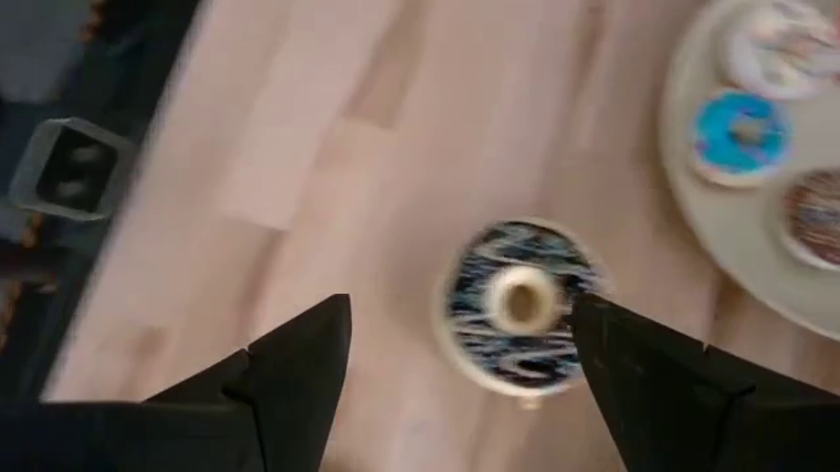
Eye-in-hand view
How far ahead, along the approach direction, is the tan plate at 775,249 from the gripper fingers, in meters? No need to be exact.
0.10 meters
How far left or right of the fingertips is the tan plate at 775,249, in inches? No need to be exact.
6 inches to the right
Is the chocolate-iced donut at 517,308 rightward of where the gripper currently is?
yep
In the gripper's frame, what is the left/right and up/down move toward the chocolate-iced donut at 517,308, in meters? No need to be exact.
0.03 meters to the right and 0.04 meters down
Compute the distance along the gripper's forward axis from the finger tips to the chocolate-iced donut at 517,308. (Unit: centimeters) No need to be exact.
7 centimeters
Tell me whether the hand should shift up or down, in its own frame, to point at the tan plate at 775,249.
down
